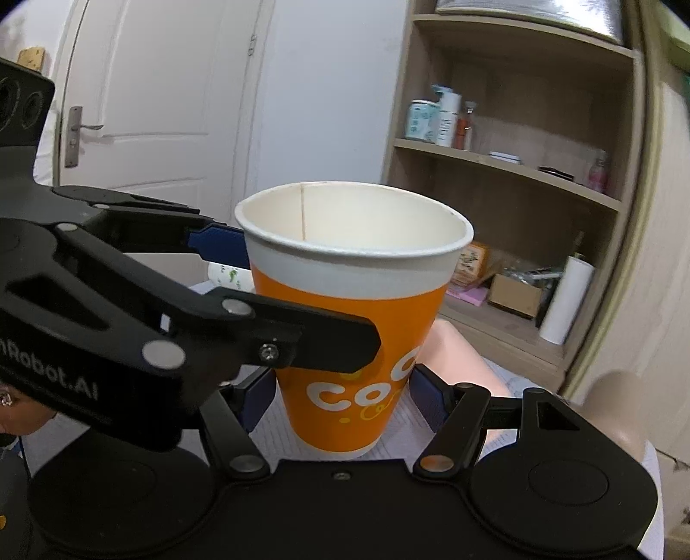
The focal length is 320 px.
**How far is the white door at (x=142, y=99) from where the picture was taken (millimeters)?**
Roughly 793 mm from the viewpoint.

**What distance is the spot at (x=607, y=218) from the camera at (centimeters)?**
Around 44.3 cm.

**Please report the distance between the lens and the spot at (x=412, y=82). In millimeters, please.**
554 mm from the camera.

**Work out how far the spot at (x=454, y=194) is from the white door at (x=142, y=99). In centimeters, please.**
Close to 106.8 cm.

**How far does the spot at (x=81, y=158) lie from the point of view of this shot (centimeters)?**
Somewhere near 70.8 cm.

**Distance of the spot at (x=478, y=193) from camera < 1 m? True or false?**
True.

